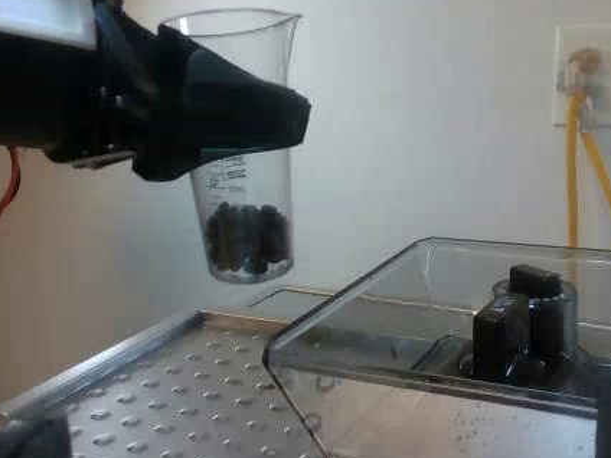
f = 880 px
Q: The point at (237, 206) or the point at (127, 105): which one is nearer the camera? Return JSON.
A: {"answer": "point at (127, 105)"}
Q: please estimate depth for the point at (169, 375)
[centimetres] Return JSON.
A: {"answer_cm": 44.8}
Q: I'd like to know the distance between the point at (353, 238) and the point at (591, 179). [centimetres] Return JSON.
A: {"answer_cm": 34.8}
